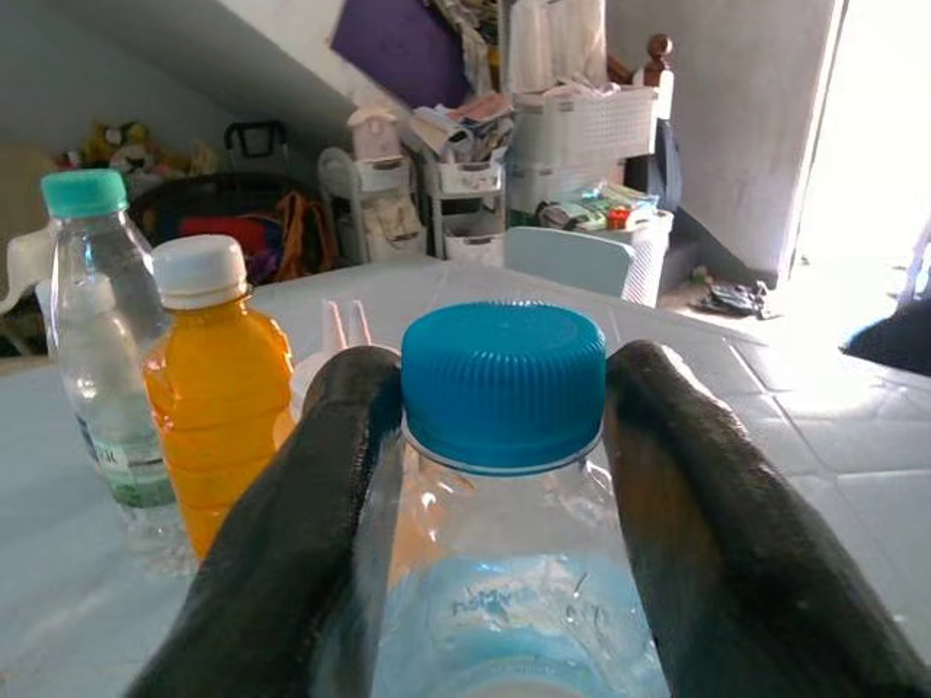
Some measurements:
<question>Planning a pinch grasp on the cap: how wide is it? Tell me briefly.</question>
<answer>From the image, the width of the cap is estimated at 3.1 centimeters.</answer>
